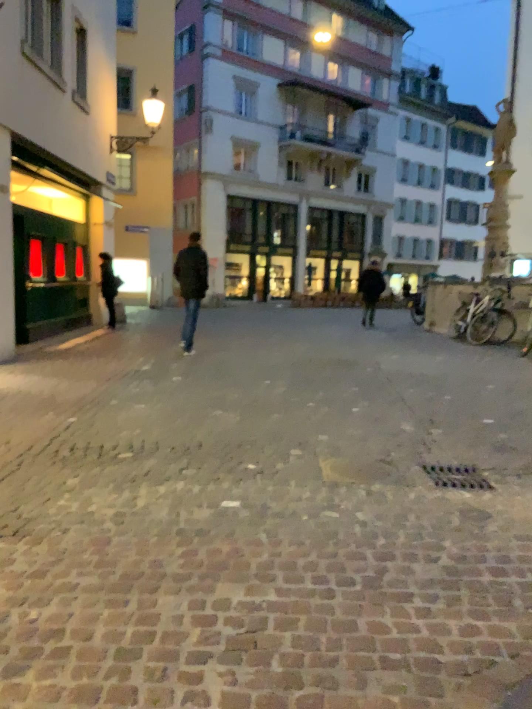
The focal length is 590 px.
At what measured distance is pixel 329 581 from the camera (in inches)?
96.3

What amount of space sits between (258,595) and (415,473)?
1811 mm

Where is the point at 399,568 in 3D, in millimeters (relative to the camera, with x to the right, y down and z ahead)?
(585, 964, 2572)

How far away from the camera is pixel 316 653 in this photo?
6.54ft

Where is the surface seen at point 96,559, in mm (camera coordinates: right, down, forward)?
(-749, 949, 2631)

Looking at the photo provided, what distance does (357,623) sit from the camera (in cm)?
216

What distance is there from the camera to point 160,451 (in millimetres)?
4211

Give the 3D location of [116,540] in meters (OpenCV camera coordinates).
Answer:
(-0.71, 0.92, 2.82)

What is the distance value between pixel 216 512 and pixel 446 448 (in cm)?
202

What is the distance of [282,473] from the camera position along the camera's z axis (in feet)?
12.4

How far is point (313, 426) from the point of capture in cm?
490

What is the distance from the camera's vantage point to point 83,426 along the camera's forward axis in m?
4.82

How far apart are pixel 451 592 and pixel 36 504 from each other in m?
2.22

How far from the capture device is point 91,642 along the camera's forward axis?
2057 mm

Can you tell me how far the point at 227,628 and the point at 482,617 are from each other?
950mm

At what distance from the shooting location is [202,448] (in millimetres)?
4293

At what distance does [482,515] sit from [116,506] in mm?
1975
